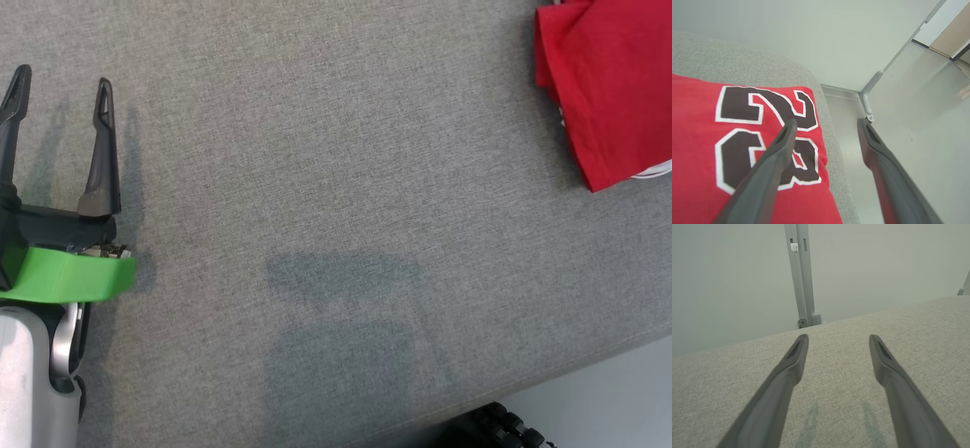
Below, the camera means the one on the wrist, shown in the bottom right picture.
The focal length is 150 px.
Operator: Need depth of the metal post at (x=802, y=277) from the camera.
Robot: Depth: 51.9 cm.
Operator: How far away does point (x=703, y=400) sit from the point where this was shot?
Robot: It's about 15.9 cm away.
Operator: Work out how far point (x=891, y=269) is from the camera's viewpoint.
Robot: About 61.7 cm from the camera.
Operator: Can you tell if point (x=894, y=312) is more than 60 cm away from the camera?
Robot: no
